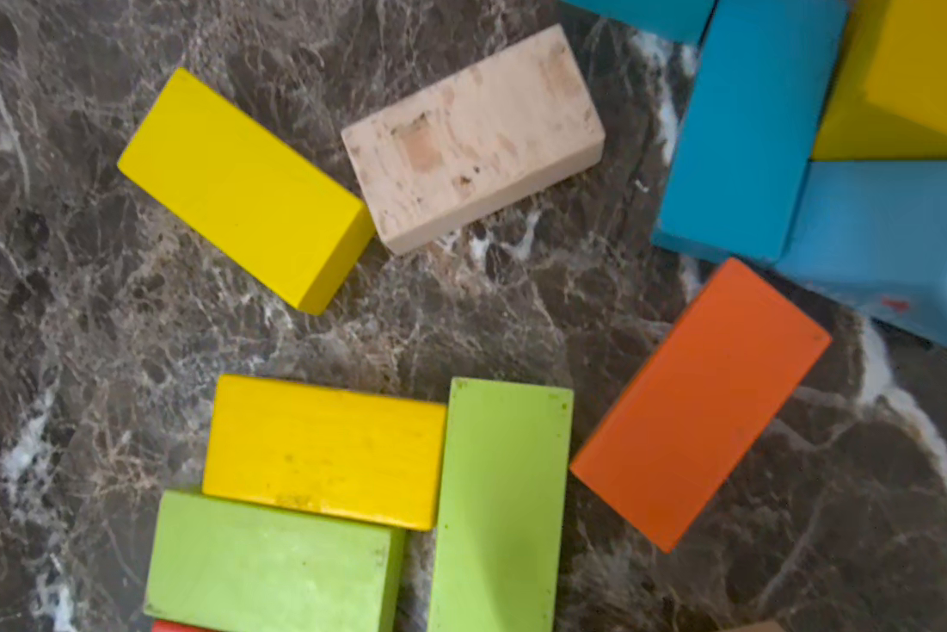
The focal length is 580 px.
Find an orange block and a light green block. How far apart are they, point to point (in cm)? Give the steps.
Orange block: pixel (742, 348), depth ~ 13.2 cm
Light green block: pixel (507, 423), depth ~ 13.7 cm
Gap in the image plane ~ 5.6 cm
Depth gap = 13.7 - 13.2 = 0.5 cm
Straight-line distance = sqrt(gap in the image plane**2 + depth gap**2) = sqrt(5.6**2 + 0.5**2) = 5.6 cm
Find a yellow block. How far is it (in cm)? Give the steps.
Location: (226, 176)
Edges: (145, 118), (349, 270)
Apparent span = sqrt((349 - 145)**2 + (270 - 118)**2) = 254 px
True span ~ 6.3 cm
Distance = focal length * true span / apparent span = 580 * 6.3 / 254 = 14.4 cm
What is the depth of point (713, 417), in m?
0.132
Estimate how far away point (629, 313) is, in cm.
15.0
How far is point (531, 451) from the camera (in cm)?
13.6
